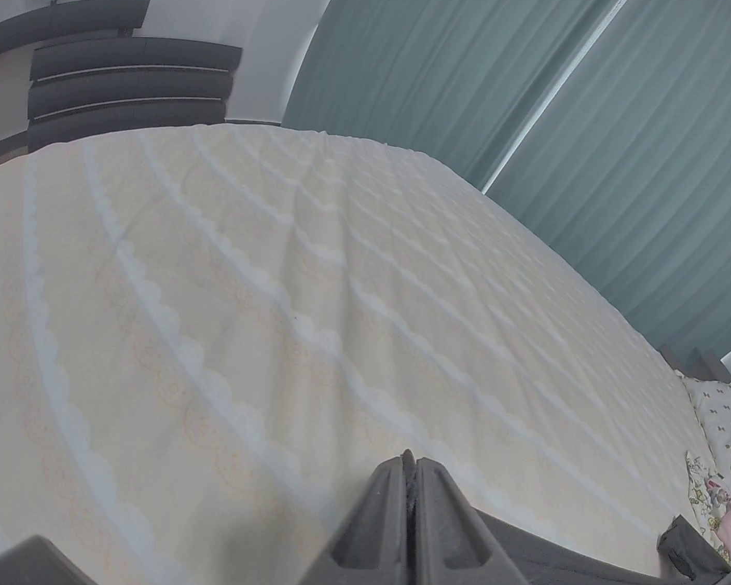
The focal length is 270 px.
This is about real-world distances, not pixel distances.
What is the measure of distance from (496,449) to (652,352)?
1.229 meters

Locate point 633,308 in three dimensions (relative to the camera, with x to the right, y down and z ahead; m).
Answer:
(1.455, 0.041, 1.030)

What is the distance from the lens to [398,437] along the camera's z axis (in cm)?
15.6

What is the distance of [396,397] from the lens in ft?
0.587

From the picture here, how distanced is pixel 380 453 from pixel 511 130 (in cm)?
154.1

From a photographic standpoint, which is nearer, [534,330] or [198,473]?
[198,473]

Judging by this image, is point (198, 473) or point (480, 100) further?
point (480, 100)

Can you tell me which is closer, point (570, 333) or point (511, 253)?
point (570, 333)

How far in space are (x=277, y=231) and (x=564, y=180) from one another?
56.02 inches

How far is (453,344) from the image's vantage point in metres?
0.246

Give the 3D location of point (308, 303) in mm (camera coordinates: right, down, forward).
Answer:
(-45, 8, 212)

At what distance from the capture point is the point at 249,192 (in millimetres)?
307

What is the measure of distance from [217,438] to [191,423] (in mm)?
16

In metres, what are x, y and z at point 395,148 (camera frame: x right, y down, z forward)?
(0.087, -0.488, 0.859)

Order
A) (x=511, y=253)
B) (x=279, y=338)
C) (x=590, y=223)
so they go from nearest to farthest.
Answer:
(x=279, y=338) < (x=511, y=253) < (x=590, y=223)

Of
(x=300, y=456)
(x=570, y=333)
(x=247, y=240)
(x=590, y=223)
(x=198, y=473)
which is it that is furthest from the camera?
(x=590, y=223)

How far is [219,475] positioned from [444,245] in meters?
0.400

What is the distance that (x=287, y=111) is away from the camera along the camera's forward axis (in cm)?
184.6

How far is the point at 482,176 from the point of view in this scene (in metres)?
1.309

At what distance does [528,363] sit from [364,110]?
1.767 metres

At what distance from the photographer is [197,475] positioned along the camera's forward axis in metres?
0.103

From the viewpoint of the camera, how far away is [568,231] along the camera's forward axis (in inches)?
44.81

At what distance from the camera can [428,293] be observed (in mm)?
293
